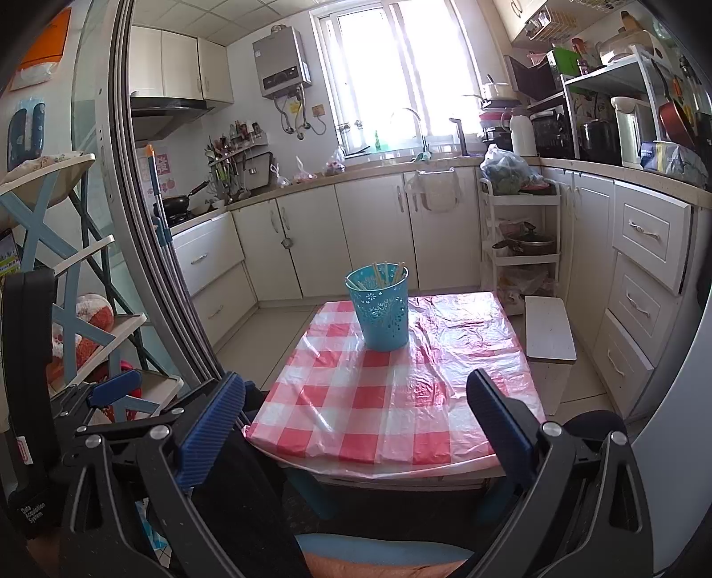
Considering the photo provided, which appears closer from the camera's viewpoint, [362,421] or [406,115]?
[362,421]

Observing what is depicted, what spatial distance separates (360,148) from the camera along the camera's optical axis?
5.872ft

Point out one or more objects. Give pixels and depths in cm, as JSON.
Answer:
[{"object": "chopsticks", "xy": [383, 275], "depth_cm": 61.3}, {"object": "white stool", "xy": [550, 334], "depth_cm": 71.2}, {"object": "table", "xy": [392, 391], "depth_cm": 47.4}]

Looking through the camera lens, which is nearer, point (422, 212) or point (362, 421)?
point (362, 421)

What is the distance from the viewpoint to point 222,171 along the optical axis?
6.012ft

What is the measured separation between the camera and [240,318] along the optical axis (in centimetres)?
170.9

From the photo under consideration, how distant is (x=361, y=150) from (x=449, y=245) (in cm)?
99.1

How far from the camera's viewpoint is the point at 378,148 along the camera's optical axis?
5.742 ft

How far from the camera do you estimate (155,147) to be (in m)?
1.403

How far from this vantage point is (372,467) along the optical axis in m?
0.343

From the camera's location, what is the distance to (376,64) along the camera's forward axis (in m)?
1.445

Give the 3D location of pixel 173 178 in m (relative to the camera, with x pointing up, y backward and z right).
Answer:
(0.931, -1.636, -1.422)

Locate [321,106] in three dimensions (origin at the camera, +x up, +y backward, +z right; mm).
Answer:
(1390, -1624, -252)

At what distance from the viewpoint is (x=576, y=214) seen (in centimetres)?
81.4

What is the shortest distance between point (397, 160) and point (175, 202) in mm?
1507

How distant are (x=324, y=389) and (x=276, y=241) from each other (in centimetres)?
129.8

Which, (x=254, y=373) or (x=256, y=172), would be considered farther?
(x=256, y=172)

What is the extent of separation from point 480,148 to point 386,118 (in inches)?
27.25
